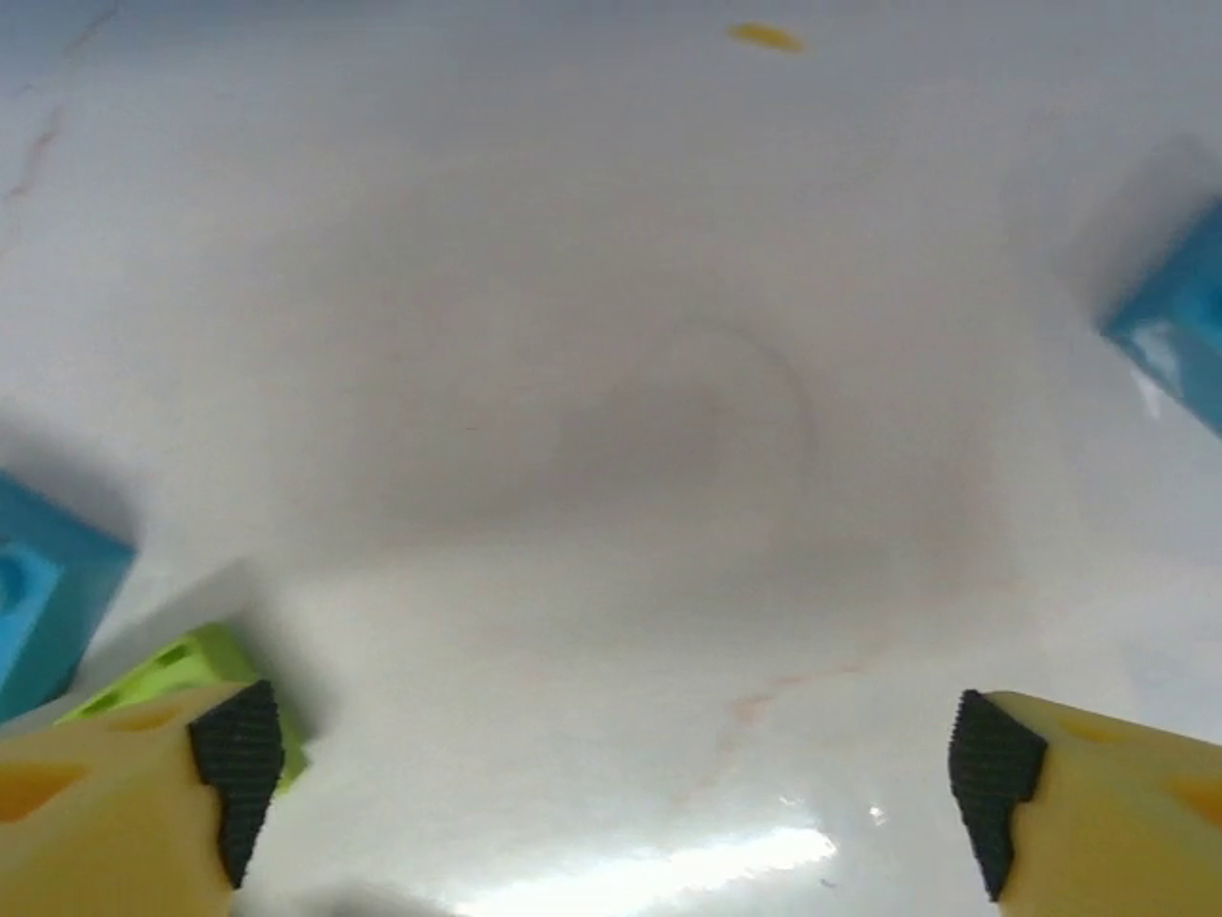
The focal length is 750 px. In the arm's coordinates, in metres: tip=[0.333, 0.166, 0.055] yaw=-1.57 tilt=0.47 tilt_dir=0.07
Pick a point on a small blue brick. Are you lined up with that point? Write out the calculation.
Small blue brick: pixel (62, 568)
Where the gripper would land: (624, 644)
Error right in the picture ≈ -0.091 m
Error up in the picture ≈ 0.014 m
Picture right, in the arm's axes = (cos(yaw), sin(yaw)) = (cos(-1.57), sin(-1.57)) = (0.001, -1.000)
Picture up, in the arm's axes = (-sin(yaw), cos(yaw)) = (1.000, 0.001)
Move = error right × picture right + error up × picture up = -0.091 × (0.001, -1.000) + 0.014 × (1.000, 0.001) = (0.014, 0.091) m
Goal = tip + move = (0.333, 0.166) + (0.014, 0.091) = (0.347, 0.257) m
Distance to move = √(0.014² + 0.091²) = 0.092 m
Lined up (within 0.02 m)? 0.092 ≥ 0.02, so no
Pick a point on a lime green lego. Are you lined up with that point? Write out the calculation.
Lime green lego: pixel (205, 658)
Where the gripper would land: (624, 644)
Error right in the picture ≈ -0.071 m
Error up in the picture ≈ -0.002 m
Picture right, in the arm's axes = (cos(yaw), sin(yaw)) = (cos(-1.57), sin(-1.57)) = (0.001, -1.000)
Picture up, in the arm's axes = (-sin(yaw), cos(yaw)) = (1.000, 0.001)
Move = error right × picture right + error up × picture up = -0.071 × (0.001, -1.000) + (-0.002) × (1.000, 0.001) = (-0.002, 0.071) m
Goal = tip + move = (0.333, 0.166) + (-0.002, 0.071) = (0.331, 0.237) m
Distance to move = √((-0.002)² + 0.071²) = 0.071 m
Lined up (within 0.02 m)? 0.071 ≥ 0.02, so no
